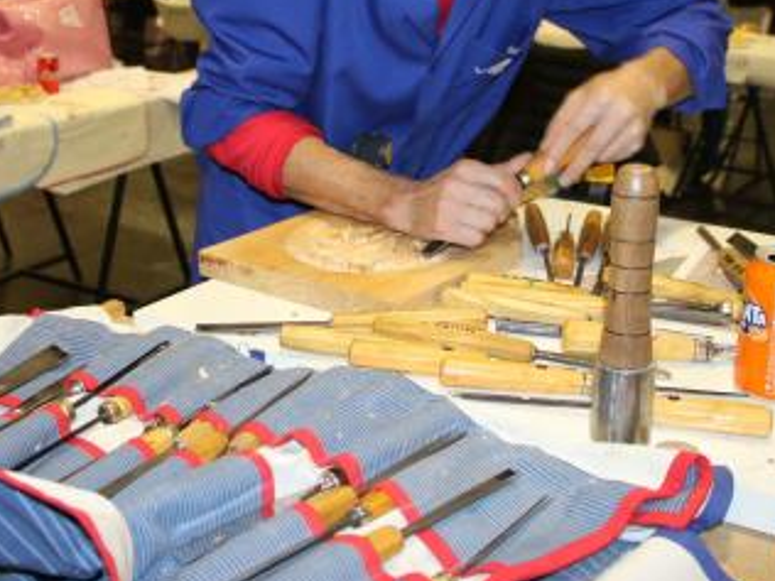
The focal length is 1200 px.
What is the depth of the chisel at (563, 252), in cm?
167.4
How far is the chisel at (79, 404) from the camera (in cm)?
121.7
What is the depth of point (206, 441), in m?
1.098
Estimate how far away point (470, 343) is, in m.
1.374
